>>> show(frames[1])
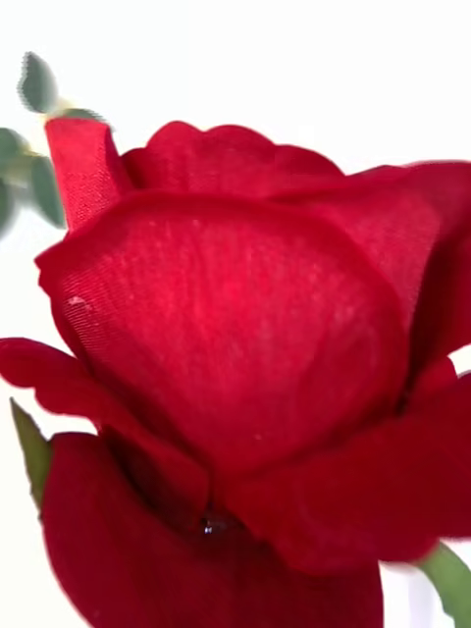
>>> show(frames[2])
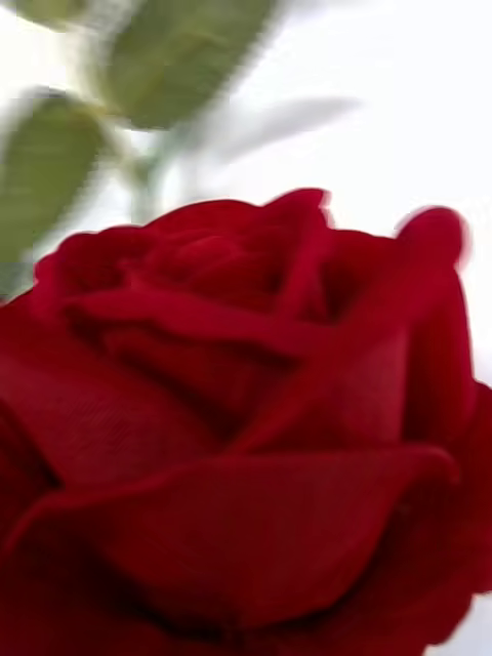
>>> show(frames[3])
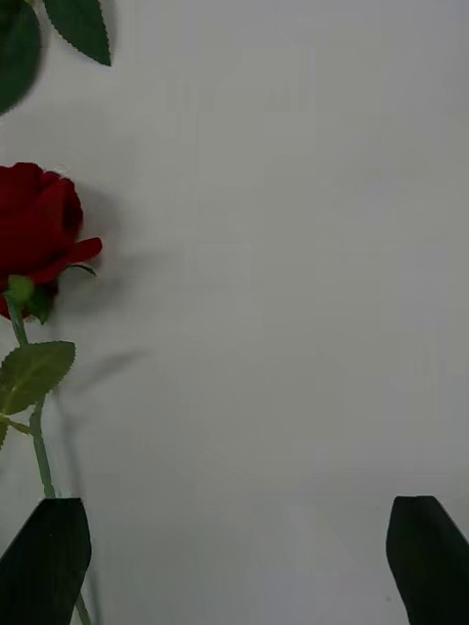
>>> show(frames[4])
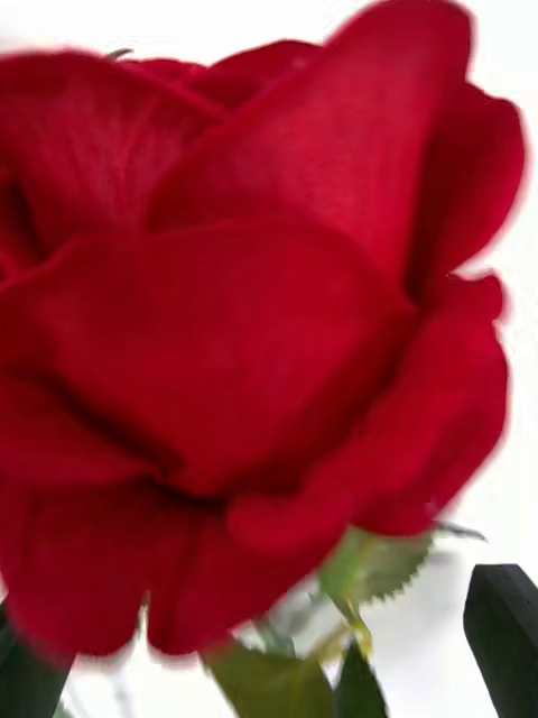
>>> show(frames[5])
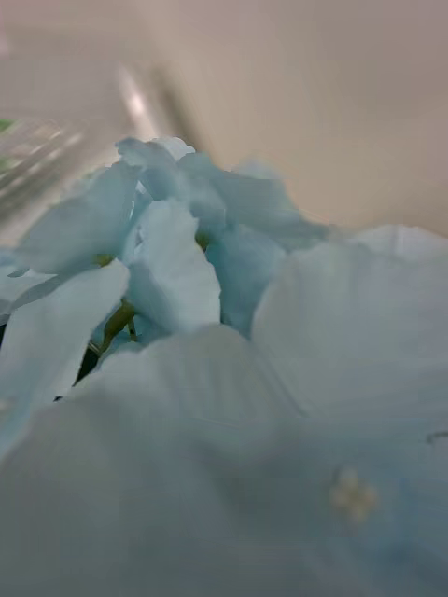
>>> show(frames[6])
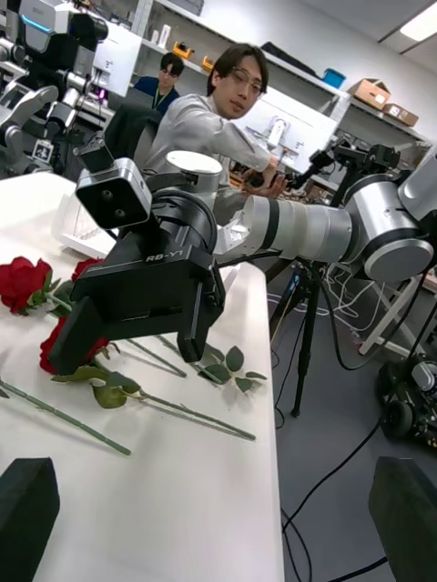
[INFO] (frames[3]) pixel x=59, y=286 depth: 9.3 inches
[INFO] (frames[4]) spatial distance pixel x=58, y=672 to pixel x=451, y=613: 3.8 inches
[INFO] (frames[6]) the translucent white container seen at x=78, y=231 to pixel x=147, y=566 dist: 24.7 inches
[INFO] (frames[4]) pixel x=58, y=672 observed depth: 3.4 inches
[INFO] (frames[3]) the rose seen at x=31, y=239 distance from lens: 7.8 inches
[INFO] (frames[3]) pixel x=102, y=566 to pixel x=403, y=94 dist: 12.6 inches
